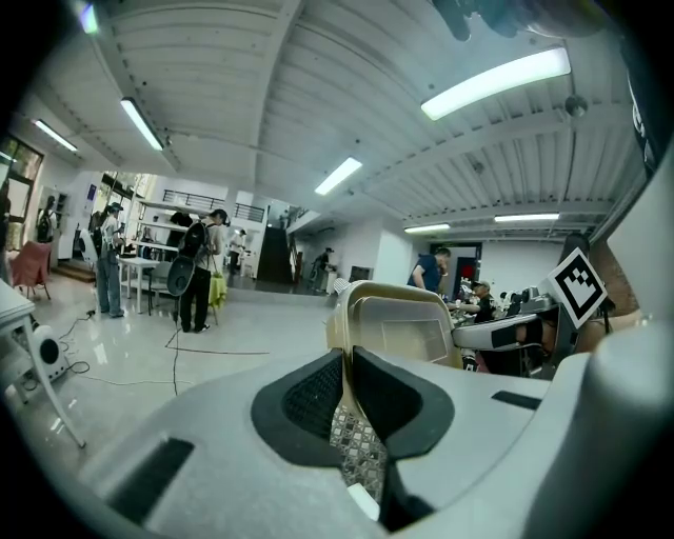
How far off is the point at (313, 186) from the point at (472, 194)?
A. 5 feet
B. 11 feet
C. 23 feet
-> B
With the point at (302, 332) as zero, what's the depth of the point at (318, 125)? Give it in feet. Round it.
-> -3 feet
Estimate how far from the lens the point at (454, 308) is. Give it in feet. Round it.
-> 5 feet
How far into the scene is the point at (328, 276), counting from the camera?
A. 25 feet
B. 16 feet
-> B
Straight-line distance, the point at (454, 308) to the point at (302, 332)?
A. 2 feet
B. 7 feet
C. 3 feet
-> B
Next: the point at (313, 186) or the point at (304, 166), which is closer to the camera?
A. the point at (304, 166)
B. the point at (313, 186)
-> A
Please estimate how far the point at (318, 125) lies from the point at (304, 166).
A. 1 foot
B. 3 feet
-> B
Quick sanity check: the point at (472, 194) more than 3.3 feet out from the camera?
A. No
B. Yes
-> B
